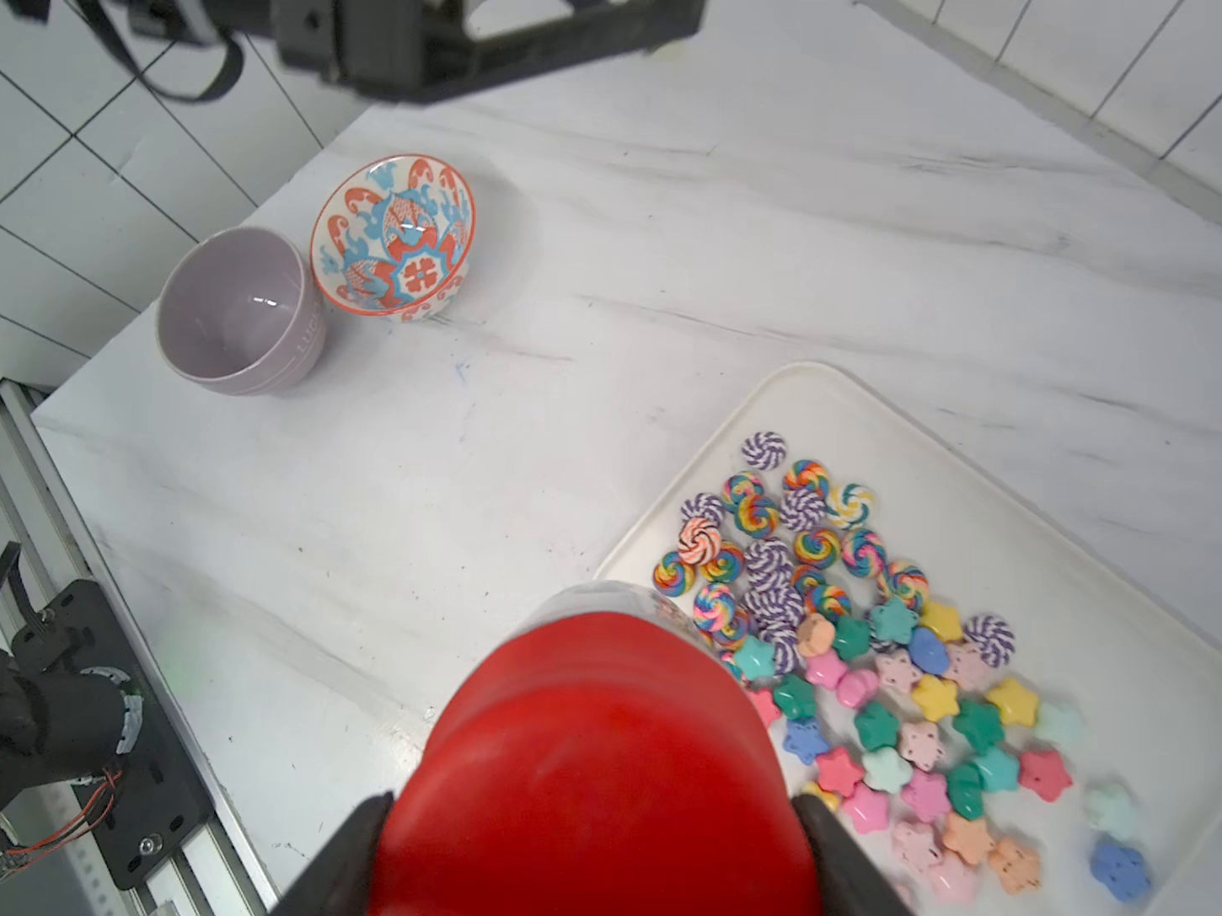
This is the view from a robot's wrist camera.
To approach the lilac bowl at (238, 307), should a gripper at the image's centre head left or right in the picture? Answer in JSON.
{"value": "left"}
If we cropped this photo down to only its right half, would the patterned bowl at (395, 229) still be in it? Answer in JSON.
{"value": "no"}
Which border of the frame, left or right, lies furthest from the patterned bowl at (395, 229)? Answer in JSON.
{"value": "right"}
